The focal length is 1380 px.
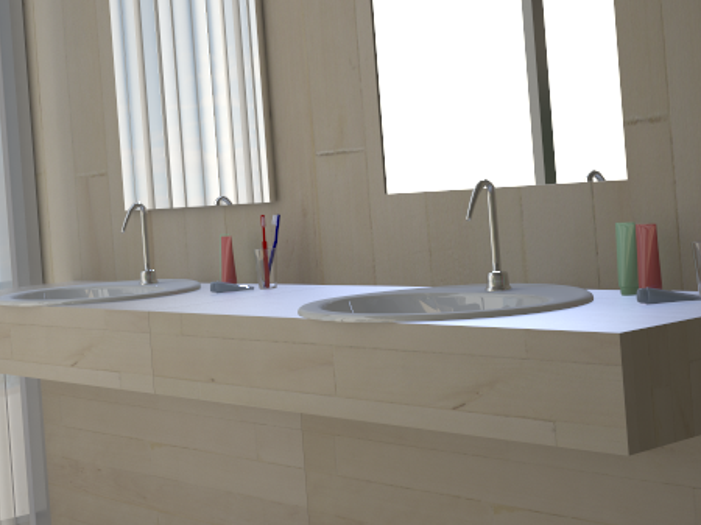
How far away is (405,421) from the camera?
2.36 metres

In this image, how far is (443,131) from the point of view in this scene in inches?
117

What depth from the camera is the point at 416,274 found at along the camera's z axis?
306cm

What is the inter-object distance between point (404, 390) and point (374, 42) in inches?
40.3

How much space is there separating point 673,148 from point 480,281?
0.55 meters

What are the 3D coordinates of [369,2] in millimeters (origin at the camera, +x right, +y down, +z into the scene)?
(44, -585, 3090)

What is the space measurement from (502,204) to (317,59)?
2.13 ft

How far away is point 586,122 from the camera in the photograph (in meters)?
2.69

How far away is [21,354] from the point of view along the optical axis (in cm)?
335

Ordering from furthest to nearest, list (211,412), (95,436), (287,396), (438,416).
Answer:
(95,436), (211,412), (287,396), (438,416)

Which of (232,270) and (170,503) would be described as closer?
(232,270)

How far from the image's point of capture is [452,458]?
285 centimetres

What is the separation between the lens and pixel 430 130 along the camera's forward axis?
3.00 meters

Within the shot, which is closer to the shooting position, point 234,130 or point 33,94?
point 234,130

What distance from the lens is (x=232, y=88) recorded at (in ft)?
11.3

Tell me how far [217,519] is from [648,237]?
151cm

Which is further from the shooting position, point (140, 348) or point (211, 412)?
point (211, 412)

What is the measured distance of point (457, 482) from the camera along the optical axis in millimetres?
2849

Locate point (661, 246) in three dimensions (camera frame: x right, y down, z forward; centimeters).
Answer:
(57, -3, 259)

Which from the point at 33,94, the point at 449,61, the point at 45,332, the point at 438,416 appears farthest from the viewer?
the point at 33,94

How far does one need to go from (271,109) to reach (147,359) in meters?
0.77

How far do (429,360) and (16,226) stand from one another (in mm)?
2186

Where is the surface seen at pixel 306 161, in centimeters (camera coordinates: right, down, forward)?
(-11, -24, 330)
